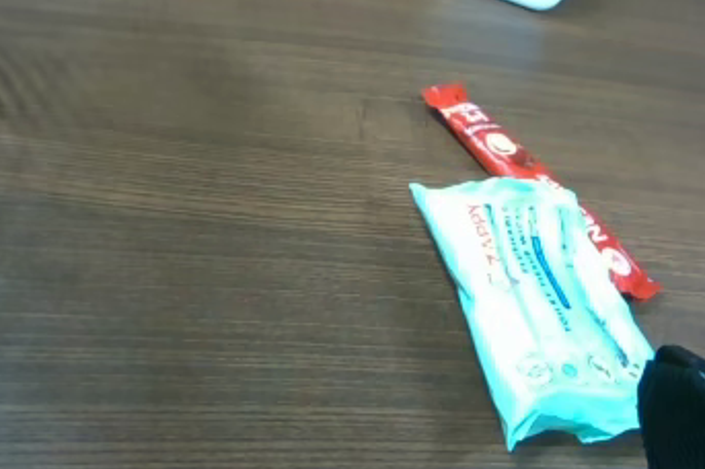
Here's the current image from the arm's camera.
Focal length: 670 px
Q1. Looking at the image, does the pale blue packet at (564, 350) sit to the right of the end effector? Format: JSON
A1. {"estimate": true}

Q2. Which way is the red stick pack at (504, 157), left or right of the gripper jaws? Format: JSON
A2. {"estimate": "right"}

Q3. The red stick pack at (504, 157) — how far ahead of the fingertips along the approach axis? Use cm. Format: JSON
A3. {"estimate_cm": 24.2}

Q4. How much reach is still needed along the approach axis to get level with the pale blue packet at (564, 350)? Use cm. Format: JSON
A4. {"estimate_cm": 12.3}

